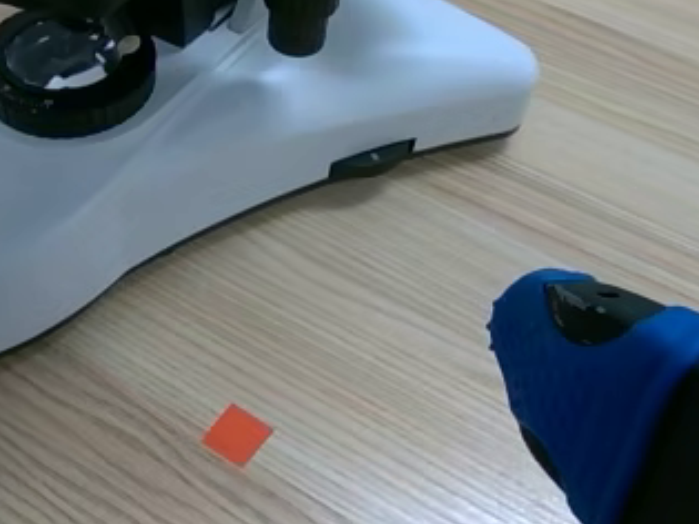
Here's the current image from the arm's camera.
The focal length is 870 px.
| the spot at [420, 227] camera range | 38.8 cm |
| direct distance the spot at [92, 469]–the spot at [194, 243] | 10.9 cm |
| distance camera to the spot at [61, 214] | 28.6 cm |
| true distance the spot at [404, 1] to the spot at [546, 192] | 10.8 cm |
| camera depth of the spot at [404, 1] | 39.9 cm |
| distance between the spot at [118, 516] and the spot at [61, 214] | 10.4 cm |
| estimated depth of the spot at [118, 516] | 28.5 cm |
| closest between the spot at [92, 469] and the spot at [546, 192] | the spot at [92, 469] |
